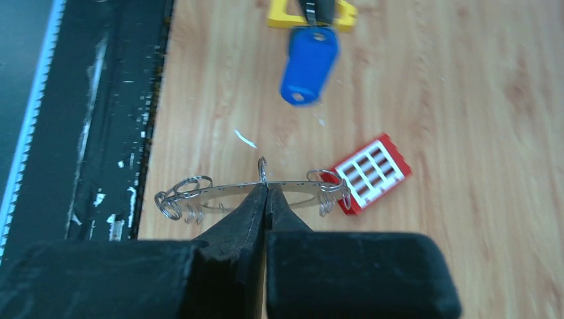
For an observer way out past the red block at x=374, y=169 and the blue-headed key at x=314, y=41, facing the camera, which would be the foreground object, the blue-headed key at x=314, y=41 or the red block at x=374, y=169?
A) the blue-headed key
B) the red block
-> B
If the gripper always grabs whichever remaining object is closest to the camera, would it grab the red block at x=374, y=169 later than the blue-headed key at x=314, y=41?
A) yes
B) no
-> A
